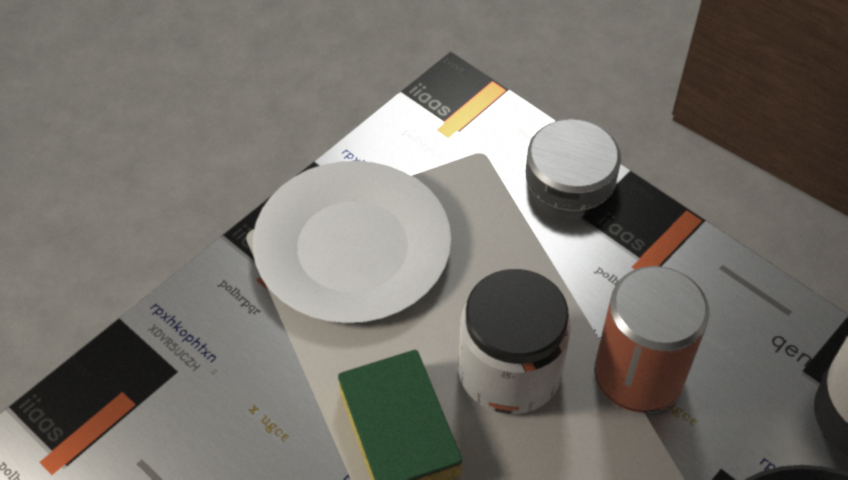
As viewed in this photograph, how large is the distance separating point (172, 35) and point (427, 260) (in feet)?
5.15

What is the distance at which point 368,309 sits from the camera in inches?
39.22

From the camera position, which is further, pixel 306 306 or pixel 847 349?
pixel 306 306

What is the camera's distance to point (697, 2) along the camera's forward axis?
8.199 feet

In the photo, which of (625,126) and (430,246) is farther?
(625,126)

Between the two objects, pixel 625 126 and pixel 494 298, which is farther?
pixel 625 126

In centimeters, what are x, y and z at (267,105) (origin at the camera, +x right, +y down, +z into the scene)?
(-30.8, -26.4, 233.2)

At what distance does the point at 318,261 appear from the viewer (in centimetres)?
103.5

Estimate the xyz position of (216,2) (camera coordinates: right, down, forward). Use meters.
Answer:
(-0.437, -0.500, 2.497)

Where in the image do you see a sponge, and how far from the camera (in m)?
(399, 420), 0.920 m

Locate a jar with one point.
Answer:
(513, 341)

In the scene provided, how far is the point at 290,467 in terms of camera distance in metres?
0.93

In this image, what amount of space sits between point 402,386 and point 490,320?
96 millimetres

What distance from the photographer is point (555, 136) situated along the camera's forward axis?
1.08 meters

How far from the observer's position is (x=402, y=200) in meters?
1.07

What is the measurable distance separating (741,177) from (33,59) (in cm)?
142.0

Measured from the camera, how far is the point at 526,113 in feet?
3.74

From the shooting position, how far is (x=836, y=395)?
90.9cm

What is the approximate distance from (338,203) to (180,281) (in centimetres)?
15.7
